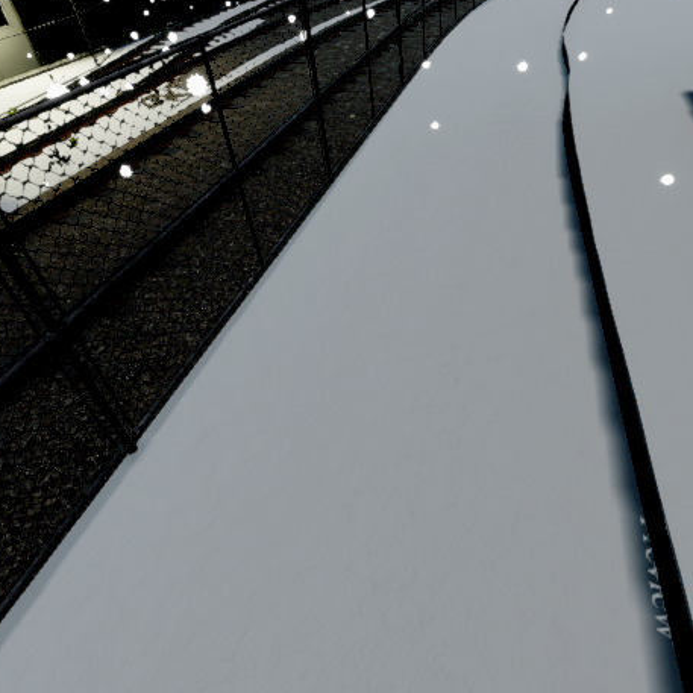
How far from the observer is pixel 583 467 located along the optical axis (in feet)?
10.8

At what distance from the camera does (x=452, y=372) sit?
3934mm

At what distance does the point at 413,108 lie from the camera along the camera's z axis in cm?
790

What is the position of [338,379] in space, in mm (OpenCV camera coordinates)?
(-58, 231, 3659)

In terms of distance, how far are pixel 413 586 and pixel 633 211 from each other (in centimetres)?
386

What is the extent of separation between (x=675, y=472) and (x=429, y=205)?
3.73 m

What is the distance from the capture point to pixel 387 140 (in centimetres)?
696

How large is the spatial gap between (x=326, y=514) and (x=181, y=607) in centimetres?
88

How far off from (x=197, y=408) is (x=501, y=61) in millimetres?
9549

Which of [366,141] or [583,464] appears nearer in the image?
[583,464]

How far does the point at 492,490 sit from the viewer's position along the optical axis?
3263 millimetres

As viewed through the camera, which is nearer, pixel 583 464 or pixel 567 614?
pixel 567 614

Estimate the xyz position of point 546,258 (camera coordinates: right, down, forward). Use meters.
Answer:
(2.06, -0.92, 4.94)

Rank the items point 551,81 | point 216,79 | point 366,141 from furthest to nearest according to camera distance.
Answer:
1. point 216,79
2. point 551,81
3. point 366,141

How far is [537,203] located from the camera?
5747 millimetres

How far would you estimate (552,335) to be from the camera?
4156mm

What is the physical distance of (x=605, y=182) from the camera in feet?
16.3

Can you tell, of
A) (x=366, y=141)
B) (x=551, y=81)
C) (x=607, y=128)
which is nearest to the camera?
(x=607, y=128)

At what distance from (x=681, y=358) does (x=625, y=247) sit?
52.6 inches

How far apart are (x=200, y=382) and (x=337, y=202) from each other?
2.96 m

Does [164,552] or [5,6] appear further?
[5,6]

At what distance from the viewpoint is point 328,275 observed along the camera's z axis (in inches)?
180

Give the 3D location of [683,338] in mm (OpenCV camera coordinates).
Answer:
(2279, -67, 3327)
